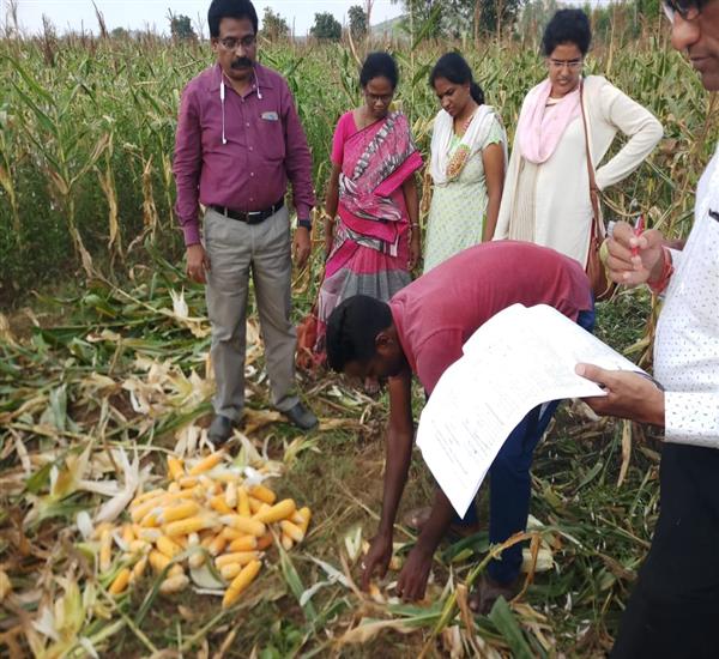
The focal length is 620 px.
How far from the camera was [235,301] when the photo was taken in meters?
3.08

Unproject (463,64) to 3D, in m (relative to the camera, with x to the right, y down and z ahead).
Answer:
(0.51, -1.31, 3.08)

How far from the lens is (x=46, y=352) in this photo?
12.0 ft

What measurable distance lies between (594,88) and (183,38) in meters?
7.91

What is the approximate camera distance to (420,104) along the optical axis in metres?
4.85

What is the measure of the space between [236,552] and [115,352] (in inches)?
68.6

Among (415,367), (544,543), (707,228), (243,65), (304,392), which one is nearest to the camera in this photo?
(707,228)

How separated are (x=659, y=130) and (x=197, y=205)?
220 cm

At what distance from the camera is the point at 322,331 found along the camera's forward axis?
381 cm

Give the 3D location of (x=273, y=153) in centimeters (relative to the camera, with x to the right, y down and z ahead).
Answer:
(-41, -83, 296)

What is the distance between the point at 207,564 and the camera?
91.5 inches

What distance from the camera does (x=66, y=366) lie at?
141 inches

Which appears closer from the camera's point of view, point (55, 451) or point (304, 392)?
point (55, 451)

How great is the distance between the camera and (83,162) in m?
4.80

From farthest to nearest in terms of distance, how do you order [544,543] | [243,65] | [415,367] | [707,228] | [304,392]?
[304,392] > [243,65] > [544,543] > [415,367] > [707,228]

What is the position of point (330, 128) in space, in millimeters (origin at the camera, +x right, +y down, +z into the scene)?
(-264, -1808, 5605)

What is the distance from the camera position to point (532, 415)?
201cm

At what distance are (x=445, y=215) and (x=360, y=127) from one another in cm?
67

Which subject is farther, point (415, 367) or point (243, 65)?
point (243, 65)

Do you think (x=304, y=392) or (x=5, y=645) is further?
(x=304, y=392)

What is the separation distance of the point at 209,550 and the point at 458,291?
54.4 inches

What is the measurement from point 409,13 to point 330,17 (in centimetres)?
1560

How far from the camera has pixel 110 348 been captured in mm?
3787
